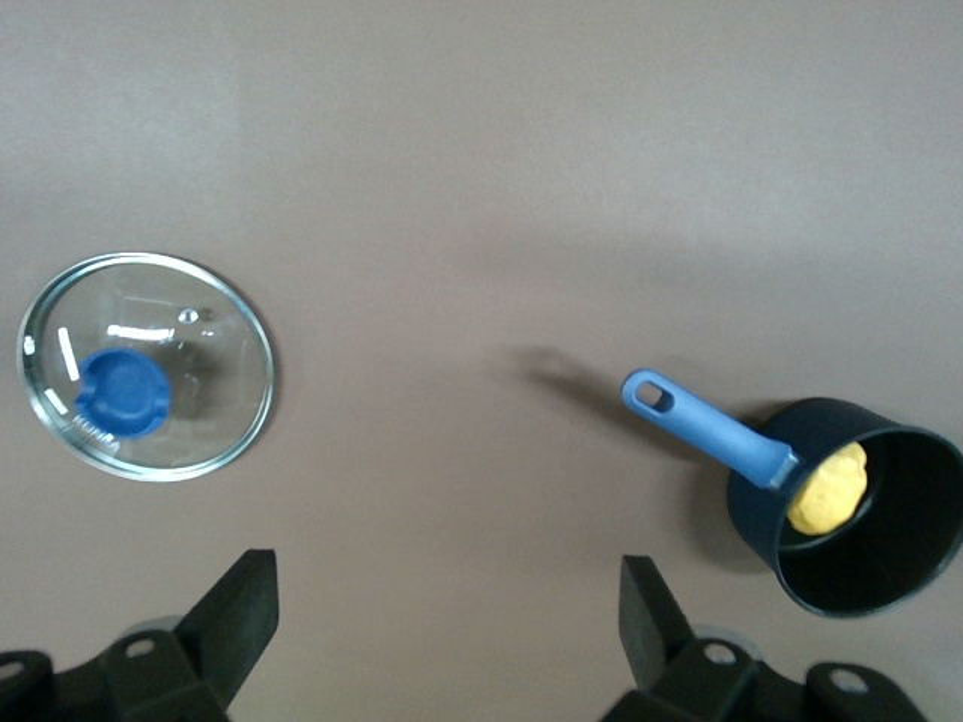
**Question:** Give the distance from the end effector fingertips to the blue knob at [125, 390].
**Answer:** approximately 315mm

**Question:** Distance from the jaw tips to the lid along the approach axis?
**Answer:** approximately 214mm

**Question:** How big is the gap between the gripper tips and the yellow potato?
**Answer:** approximately 432mm

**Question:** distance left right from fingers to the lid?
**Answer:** left by 208mm

